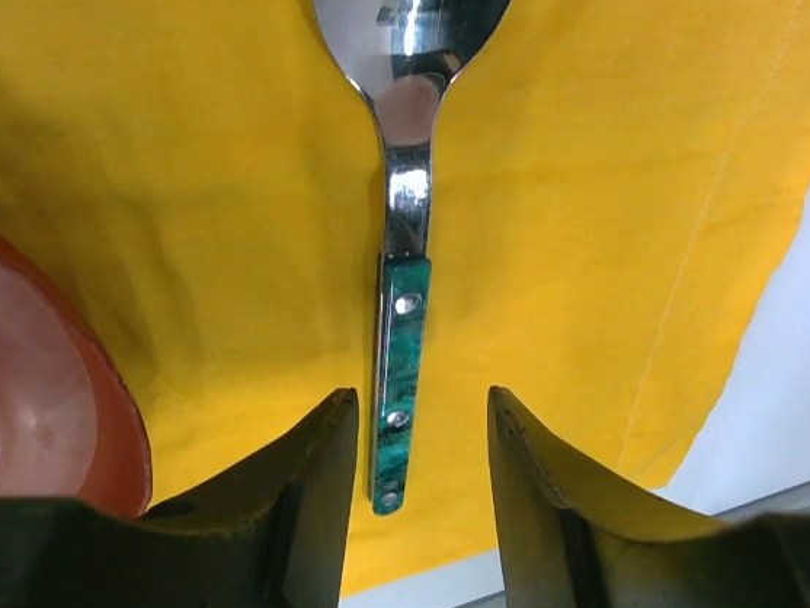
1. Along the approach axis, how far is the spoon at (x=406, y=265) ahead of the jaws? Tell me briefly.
Around 0.8 in to go.
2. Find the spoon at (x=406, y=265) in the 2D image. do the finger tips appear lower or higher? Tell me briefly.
The finger tips are lower in the 2D image.
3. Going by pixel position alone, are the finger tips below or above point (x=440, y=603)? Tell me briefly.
In the image, the finger tips are above point (x=440, y=603).
